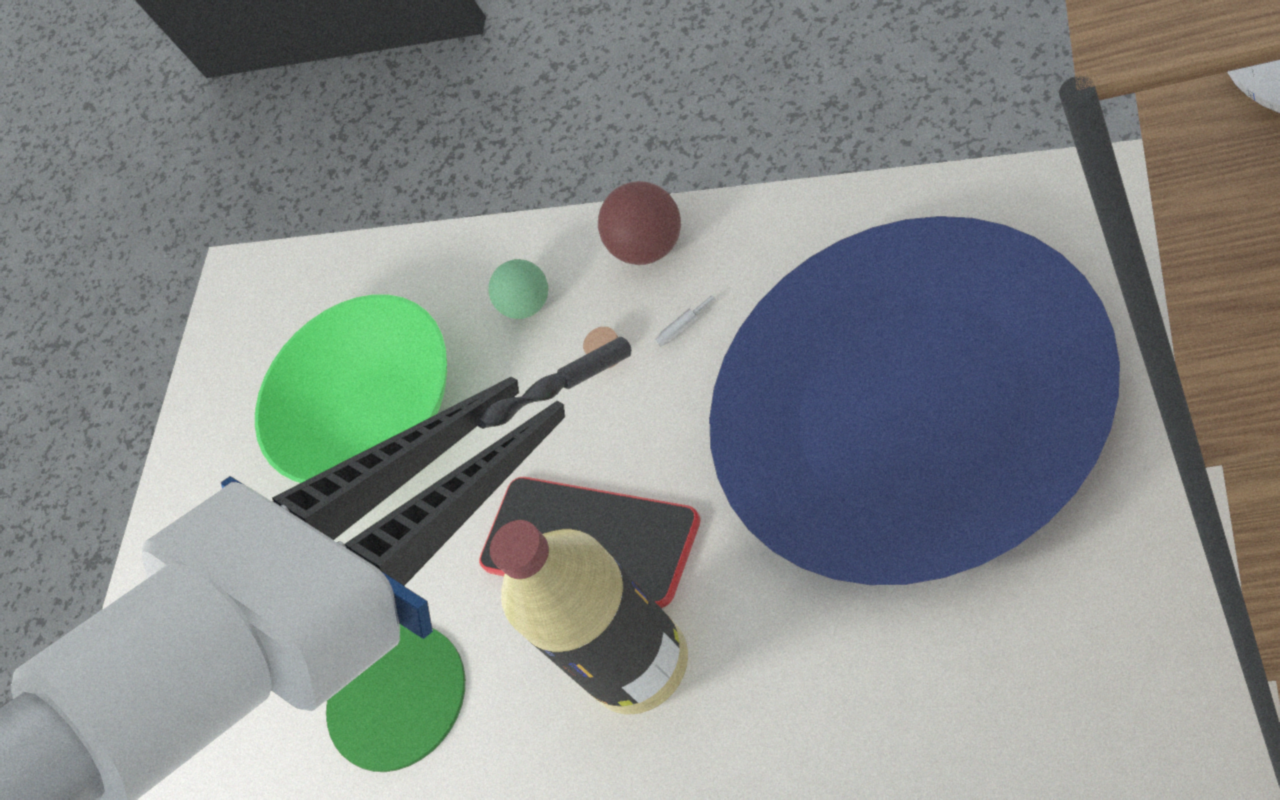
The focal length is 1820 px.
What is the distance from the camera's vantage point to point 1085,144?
0.464 m

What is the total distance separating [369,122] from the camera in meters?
2.631

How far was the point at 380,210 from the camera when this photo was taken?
2.535m

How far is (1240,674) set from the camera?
996 millimetres

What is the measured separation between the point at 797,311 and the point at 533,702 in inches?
12.13

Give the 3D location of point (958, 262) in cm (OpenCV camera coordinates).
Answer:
(20.6, -8.9, 118.1)

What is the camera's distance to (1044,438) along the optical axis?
1101 millimetres

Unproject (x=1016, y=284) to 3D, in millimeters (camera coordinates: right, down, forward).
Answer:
(239, -73, 1156)

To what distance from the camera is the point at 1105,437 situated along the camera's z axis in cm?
107.0

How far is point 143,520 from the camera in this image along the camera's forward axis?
53.65 inches

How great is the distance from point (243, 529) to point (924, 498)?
51.9cm

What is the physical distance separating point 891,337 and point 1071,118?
2.392 ft

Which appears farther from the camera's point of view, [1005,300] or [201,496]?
[201,496]

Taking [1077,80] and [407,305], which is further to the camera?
[407,305]

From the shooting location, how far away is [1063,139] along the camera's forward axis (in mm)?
2154

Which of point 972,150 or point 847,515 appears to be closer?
point 847,515

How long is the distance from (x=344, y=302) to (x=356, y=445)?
10.6 cm
